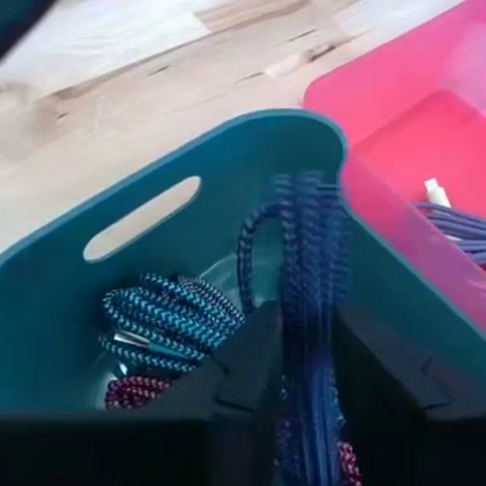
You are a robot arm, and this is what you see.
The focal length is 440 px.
1. Moving 1.2 centimetres along the pointing direction, do the gripper's fingertips undershoot the teal bin at (47,380)?
(1) Yes
(2) No
1
2. Name the horizontal side of the gripper, as seen in the picture, where the teal bin at (47,380) is.
(1) right
(2) left
2
